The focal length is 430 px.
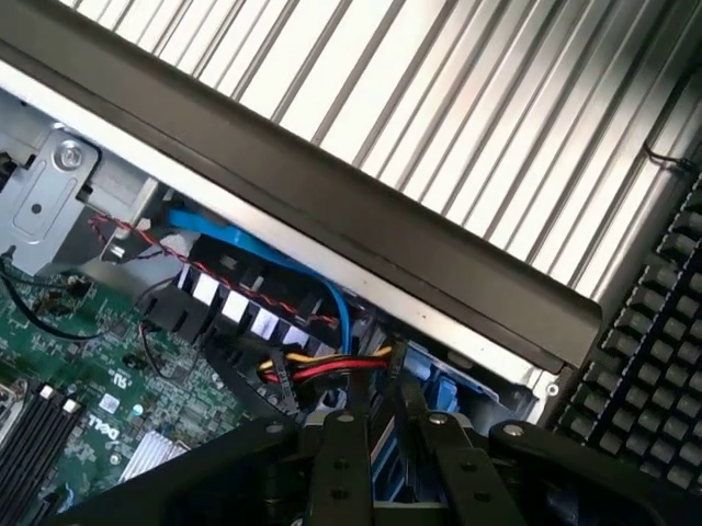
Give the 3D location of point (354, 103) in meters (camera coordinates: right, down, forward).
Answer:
(0.004, -0.139, 0.365)

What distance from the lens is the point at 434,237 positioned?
181 mm

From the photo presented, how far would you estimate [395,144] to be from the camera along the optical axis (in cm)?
36.2

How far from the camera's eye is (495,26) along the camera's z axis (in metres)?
0.37

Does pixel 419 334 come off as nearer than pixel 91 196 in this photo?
Yes

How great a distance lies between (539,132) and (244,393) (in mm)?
325

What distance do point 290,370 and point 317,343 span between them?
0.297 feet

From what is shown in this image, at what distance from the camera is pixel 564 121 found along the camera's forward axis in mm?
362

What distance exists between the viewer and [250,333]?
0.26m

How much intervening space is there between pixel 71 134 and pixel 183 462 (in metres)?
0.25

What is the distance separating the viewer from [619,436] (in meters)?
0.31

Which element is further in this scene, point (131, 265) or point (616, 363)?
point (131, 265)

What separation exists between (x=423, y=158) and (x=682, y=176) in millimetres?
212

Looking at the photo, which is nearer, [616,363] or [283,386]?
[283,386]

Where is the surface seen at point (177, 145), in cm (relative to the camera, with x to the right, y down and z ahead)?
(-7.5, -5.3, 18.7)

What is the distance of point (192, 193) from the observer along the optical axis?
0.611 feet

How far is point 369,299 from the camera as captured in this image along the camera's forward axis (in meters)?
0.18

